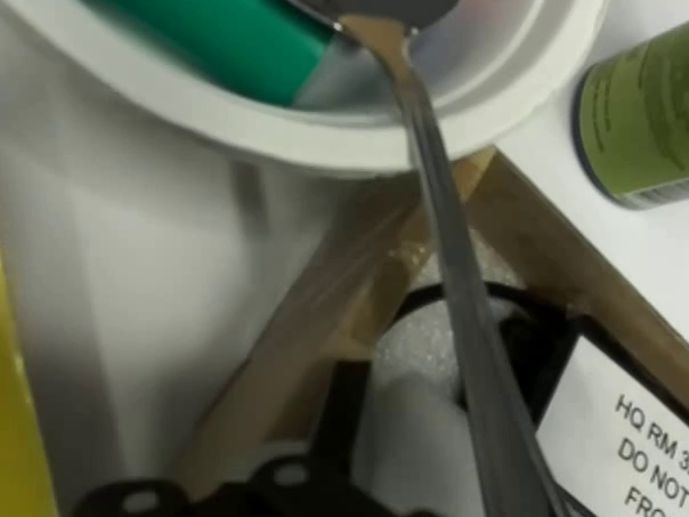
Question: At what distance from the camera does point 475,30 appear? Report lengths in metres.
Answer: 0.185 metres.

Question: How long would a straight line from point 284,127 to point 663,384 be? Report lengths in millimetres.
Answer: The distance is about 134 millimetres.

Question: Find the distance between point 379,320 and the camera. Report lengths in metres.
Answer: That's 0.163 metres.

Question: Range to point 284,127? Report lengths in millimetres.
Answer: About 135 millimetres.

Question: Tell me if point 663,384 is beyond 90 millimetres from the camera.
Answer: Yes

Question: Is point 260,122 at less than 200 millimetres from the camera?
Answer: Yes

